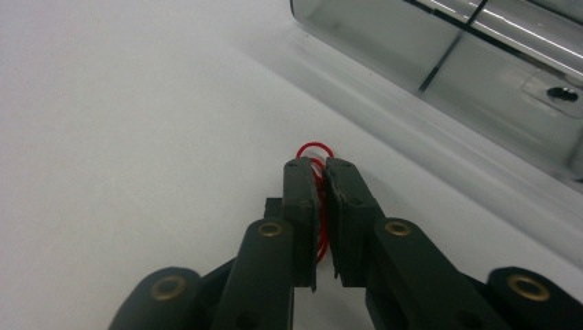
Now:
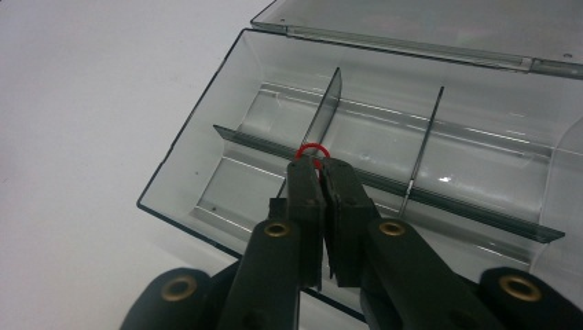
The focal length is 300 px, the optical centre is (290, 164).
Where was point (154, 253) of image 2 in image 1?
[238, 62]
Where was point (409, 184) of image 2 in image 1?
moved
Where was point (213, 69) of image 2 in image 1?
out of view
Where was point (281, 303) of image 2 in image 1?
on the gripper
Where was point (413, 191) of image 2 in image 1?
moved
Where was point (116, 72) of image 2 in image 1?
out of view
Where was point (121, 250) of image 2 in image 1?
[186, 50]
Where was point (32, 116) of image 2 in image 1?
out of view
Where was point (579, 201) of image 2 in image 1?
out of view
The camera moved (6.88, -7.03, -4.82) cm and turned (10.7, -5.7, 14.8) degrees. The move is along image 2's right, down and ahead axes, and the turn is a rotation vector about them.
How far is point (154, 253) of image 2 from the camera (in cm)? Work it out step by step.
In image 1: (238, 62)
Lens distortion: small
Corrected for the turn = (238, 62) rotated by (-10.7, 5.7, -14.8) degrees = (254, 134)
Shift in y = 134 - 253 = -119 px
Pixels from centre = 134 - 164 = -30 px
Depth = (focal length × move down - pixels from centre × move ahead) / shift = (300 × (-7.03) - (-30) × (-4.82)) / (-119) = (-2109 - 144.6) / (-119) = -2253.6 / (-119) = 18.9 cm
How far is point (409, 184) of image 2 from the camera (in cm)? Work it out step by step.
In image 1: it moved, so can't triangulate
Depth by eye ≈ 15.2 cm
